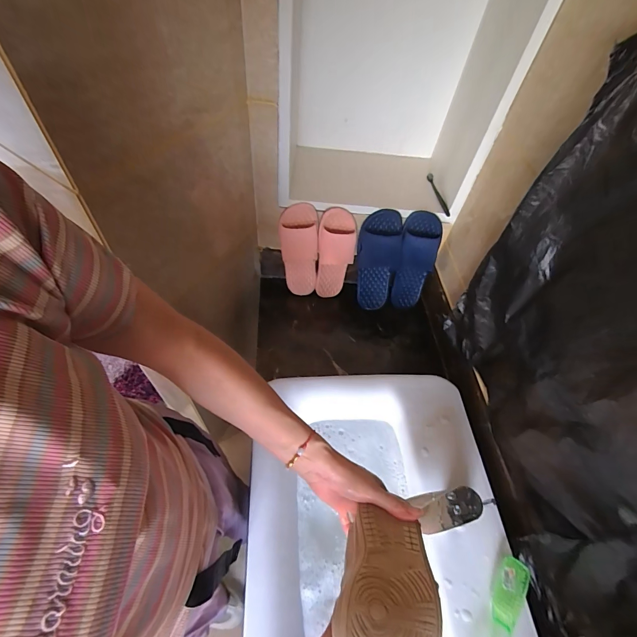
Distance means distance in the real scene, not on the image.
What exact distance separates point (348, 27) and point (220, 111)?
394mm

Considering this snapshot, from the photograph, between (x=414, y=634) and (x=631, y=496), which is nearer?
(x=414, y=634)

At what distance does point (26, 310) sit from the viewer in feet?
0.68

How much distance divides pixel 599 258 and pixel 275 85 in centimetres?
60.4

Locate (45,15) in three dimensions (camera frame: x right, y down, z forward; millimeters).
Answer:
(-277, -307, 345)

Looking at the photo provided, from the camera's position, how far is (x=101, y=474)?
0.21m

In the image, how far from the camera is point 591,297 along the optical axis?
1.462 ft

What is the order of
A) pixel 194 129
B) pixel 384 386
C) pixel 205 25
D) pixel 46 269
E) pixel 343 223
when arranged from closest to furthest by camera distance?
1. pixel 46 269
2. pixel 205 25
3. pixel 194 129
4. pixel 384 386
5. pixel 343 223

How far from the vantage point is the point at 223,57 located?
0.57 meters

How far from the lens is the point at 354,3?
2.213 ft

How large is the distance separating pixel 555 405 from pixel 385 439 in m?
0.32

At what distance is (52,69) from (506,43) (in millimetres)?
814

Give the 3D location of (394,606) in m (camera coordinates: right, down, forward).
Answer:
(0.069, 0.264, 0.312)

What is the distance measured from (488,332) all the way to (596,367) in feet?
0.92

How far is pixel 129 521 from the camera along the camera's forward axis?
8.60 inches

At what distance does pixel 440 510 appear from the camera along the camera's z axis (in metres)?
0.50

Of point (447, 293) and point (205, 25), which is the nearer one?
point (205, 25)

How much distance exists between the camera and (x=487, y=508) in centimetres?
59.5

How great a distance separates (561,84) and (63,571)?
801 millimetres

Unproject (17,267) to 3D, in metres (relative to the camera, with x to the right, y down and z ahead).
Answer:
(-0.186, -0.032, 0.210)

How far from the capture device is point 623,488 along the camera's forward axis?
1.288 feet

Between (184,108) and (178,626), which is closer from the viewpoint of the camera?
(178,626)

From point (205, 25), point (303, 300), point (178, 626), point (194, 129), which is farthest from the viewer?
point (303, 300)
